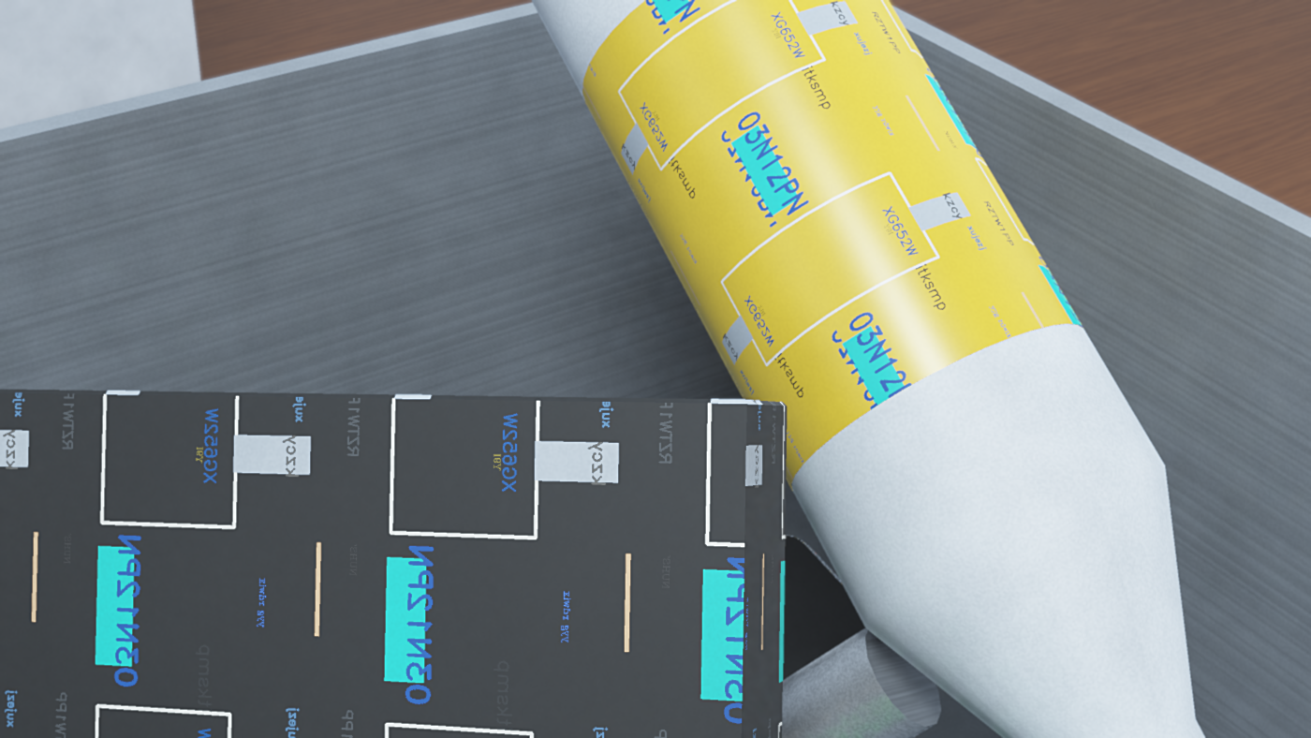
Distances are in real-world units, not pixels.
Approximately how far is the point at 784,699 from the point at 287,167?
21.6cm

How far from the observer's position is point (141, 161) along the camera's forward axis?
56.3cm

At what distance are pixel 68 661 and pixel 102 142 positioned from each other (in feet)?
0.577

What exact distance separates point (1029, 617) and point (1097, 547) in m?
0.021

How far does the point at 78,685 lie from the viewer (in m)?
0.427

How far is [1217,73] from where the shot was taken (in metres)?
2.534

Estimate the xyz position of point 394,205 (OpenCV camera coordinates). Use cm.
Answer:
(-7.7, -4.8, 61.6)

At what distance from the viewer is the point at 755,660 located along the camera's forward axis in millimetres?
396

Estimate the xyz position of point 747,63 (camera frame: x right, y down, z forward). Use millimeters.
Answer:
(21, -69, 468)

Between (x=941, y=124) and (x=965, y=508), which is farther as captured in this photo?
(x=941, y=124)

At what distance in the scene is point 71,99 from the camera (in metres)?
1.987

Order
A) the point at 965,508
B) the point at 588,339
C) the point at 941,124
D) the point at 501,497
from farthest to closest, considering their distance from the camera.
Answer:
the point at 588,339 → the point at 941,124 → the point at 965,508 → the point at 501,497

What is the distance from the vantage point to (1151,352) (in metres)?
0.559

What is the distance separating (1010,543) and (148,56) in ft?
5.609

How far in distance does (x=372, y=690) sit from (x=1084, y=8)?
243.5 centimetres

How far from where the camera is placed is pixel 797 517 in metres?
0.685

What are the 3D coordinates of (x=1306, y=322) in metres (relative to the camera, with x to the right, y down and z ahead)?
(0.159, -0.011, 0.509)

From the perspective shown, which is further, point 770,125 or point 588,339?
point 588,339

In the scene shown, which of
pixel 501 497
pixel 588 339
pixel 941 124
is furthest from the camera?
pixel 588 339

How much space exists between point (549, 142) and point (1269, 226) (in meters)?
0.226

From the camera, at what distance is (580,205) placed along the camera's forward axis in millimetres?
657

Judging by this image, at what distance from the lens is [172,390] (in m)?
0.601

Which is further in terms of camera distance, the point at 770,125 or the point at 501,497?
the point at 770,125
